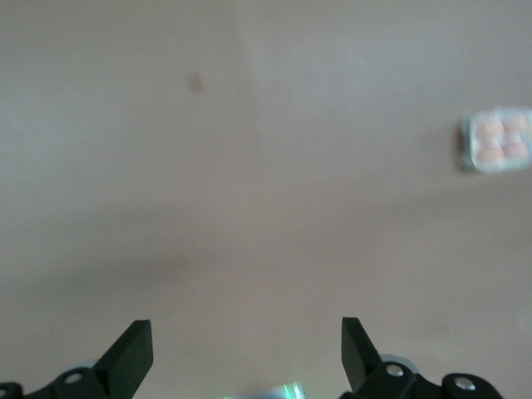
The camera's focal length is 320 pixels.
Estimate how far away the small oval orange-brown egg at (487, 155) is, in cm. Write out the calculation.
True size: about 5.0 cm
Edges: (476, 155), (504, 155)
Size in the image = 504 - 476 = 28 px
Depth = focal length * true size / size in the image = 320 * 5.0 / 28 = 57.1 cm
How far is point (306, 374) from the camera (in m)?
0.686
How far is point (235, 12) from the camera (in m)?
0.529
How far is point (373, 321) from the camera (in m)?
0.677
